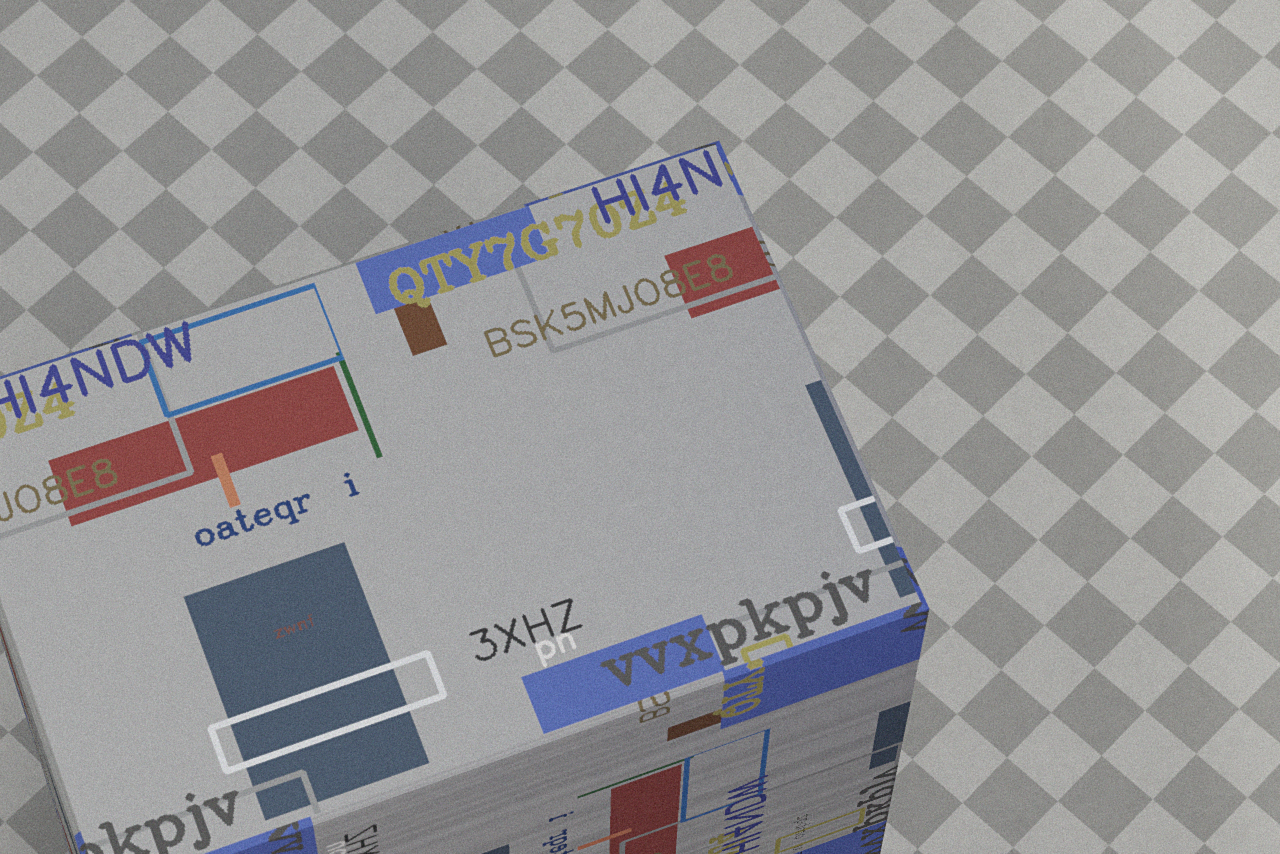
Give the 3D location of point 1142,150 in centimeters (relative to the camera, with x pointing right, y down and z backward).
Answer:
(8.2, -4.5, -66.9)

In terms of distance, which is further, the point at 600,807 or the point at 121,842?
the point at 600,807

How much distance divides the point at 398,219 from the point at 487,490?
0.208 m

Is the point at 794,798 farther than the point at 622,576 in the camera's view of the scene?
Yes

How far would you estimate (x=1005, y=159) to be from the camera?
26.30 inches

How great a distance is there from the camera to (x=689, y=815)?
48.5 centimetres

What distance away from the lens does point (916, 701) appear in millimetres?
627

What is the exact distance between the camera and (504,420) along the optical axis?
46.2 centimetres

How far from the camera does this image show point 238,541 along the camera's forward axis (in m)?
0.455

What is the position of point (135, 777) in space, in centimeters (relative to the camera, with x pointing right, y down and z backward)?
(-5.4, 3.8, -44.3)

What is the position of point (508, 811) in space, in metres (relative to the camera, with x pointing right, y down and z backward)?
(-0.015, 0.043, -0.461)

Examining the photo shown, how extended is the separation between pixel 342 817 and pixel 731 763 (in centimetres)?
5.3

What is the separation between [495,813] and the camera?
1.509ft

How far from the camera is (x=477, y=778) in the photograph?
448 millimetres

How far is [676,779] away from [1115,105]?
23.3cm

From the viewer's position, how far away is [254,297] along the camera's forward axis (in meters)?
0.469

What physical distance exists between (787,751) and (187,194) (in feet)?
0.718

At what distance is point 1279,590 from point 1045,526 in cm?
3.7

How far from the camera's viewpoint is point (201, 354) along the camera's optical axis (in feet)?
1.527

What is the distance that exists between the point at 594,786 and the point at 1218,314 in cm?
22.3
